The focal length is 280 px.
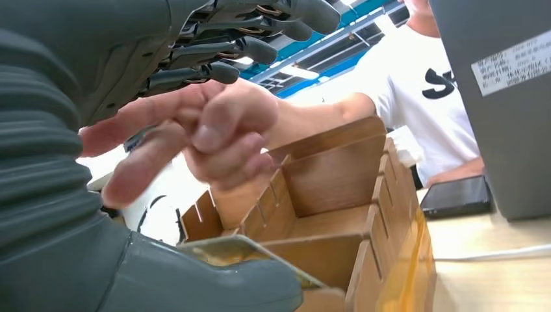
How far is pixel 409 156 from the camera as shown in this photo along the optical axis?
0.175m

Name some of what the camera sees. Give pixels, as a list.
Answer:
- yellowish card [242,249]
